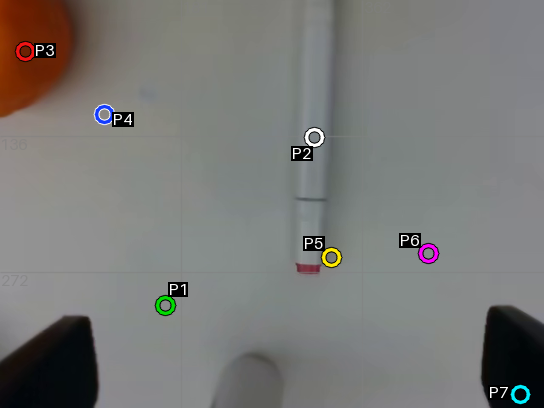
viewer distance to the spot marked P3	20.7 cm.
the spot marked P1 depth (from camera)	27.3 cm.
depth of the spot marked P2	25.0 cm.
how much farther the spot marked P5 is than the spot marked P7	16.7 cm.
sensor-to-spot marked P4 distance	25.9 cm.
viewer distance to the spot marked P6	26.9 cm.
